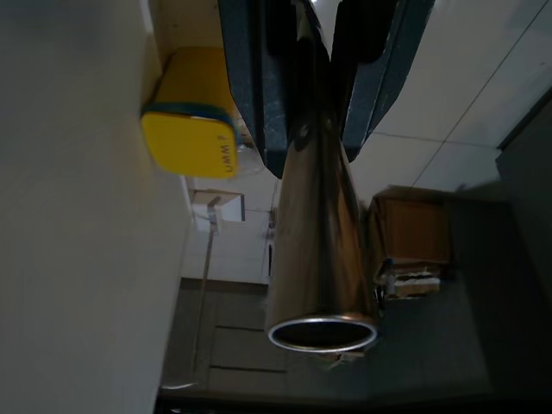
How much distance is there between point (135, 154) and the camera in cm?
82.8

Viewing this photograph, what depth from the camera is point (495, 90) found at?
0.933 m

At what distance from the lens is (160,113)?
0.813 m

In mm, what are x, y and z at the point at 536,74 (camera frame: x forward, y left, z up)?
(900, -670, 332)

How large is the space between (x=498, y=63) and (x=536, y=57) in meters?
0.091

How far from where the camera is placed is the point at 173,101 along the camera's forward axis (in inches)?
32.91

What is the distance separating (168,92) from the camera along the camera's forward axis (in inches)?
33.47

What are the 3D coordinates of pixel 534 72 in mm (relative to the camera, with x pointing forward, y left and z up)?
(898, -664, 337)

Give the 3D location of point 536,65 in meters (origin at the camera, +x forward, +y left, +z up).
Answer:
(0.886, -0.660, 0.350)

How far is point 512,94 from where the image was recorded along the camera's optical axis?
3.068ft

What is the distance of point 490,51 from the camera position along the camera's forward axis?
0.875 meters

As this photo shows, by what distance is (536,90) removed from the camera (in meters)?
0.925

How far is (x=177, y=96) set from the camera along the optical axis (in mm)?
845
